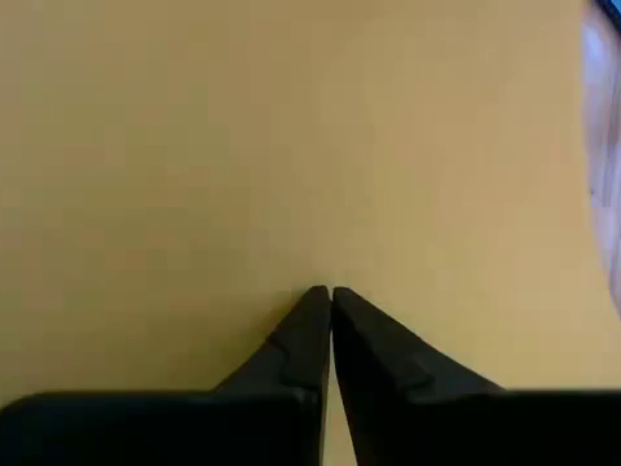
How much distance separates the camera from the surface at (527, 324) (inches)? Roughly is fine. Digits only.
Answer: 6
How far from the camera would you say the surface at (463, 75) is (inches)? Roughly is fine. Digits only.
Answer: 5
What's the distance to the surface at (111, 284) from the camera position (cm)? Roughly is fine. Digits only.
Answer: 8
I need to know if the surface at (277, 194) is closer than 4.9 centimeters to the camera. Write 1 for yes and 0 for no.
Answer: 0
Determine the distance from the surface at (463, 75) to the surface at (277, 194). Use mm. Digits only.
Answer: 77
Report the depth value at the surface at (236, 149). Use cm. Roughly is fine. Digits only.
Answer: 9
